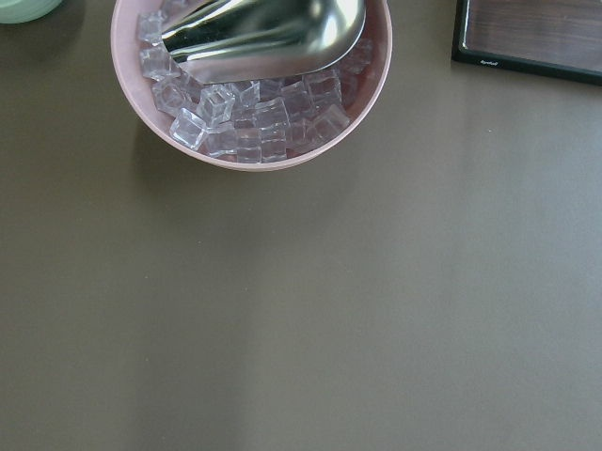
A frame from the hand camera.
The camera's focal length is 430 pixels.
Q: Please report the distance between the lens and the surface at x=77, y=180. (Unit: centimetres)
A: 38.6 cm
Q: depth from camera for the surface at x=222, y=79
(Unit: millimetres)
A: 331 mm
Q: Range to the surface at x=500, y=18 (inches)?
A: 16.6 in
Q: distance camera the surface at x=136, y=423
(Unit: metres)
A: 0.361 m
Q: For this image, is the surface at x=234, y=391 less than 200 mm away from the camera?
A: No
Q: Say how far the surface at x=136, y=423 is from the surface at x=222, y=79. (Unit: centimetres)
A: 28.8 cm
